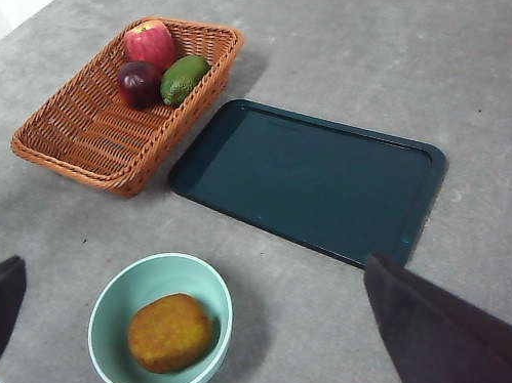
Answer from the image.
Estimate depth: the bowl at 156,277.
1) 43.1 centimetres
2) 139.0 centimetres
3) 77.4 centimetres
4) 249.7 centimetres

1

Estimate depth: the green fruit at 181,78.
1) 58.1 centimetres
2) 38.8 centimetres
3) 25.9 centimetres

1

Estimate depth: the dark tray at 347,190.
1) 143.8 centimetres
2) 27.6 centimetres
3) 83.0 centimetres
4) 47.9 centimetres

4

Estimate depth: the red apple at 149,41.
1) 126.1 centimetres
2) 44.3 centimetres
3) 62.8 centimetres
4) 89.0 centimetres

3

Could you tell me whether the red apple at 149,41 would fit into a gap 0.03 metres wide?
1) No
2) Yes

1

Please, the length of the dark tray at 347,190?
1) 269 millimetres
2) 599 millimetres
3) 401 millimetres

1

